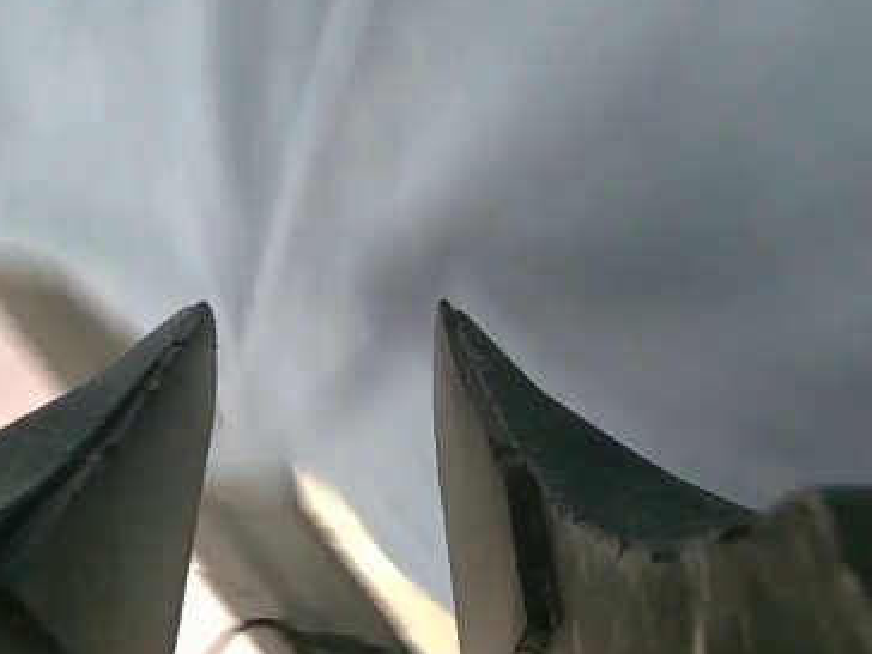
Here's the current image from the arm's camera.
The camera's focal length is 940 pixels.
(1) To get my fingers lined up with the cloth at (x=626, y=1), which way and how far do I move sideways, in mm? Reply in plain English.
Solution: Laterally, the cloth at (x=626, y=1) lies away from the gripper tips by 40 mm right.
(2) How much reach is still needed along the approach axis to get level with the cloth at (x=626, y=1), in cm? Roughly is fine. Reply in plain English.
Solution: The remaining forward travel before the fingers are even with the cloth at (x=626, y=1) is 2 cm.
